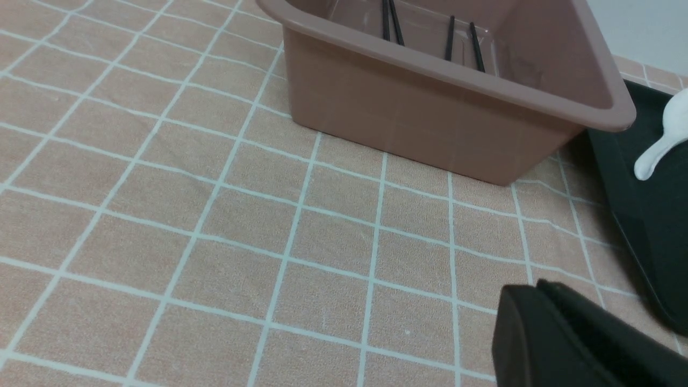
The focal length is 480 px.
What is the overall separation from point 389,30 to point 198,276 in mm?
308

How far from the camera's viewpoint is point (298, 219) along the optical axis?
10.73 inches

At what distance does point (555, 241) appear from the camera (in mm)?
314

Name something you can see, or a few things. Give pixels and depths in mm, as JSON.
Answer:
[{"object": "box", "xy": [430, 107], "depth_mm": 284}]

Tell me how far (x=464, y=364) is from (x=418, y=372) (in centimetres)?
2.6

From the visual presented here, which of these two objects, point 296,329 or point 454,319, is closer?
point 296,329

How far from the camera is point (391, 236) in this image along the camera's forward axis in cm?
28.1

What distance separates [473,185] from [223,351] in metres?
0.201

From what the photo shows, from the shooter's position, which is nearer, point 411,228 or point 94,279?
point 94,279

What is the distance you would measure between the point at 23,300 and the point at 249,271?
0.312ft

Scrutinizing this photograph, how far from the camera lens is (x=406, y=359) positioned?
232mm

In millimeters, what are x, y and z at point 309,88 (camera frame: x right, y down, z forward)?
(-22, -67, 291)

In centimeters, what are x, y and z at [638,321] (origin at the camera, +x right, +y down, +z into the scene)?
(17.4, 7.3, 29.0)

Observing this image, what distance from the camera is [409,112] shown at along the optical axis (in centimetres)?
29.0

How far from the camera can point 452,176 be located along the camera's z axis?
1.096ft

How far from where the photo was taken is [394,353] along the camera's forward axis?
232 mm

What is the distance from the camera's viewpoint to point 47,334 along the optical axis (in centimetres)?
19.7

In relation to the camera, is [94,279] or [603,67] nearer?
[94,279]
